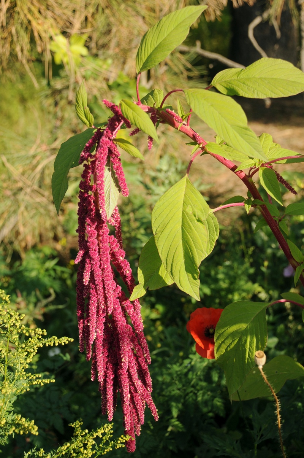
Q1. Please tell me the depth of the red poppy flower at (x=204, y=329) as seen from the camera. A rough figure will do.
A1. Around 79 cm.

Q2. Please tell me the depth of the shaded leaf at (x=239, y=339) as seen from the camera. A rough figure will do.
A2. Around 66 cm.

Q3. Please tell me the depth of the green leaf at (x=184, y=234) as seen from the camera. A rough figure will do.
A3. Around 57 cm.

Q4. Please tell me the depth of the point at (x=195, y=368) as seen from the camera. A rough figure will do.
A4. Around 93 cm.

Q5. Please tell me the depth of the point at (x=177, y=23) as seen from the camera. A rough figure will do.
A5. Around 56 cm.

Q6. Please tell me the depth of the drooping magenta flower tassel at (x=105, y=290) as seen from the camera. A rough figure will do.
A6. Around 59 cm.

